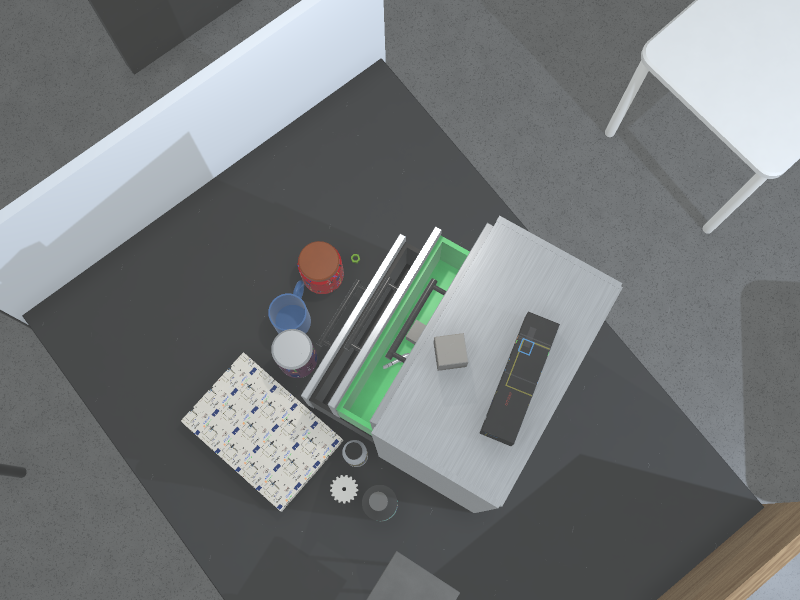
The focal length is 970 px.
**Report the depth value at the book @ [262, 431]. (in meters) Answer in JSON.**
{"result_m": 1.78}

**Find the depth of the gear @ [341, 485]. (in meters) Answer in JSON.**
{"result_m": 1.76}

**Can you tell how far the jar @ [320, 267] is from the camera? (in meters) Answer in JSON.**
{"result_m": 1.77}

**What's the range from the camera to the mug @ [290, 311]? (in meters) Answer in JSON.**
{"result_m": 1.85}

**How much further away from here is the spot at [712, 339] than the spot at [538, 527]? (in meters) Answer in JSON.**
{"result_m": 0.81}

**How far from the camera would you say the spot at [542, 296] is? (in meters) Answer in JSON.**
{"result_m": 1.39}

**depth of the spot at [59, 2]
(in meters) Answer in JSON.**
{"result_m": 2.81}

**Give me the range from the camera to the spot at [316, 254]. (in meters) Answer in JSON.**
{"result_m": 1.78}

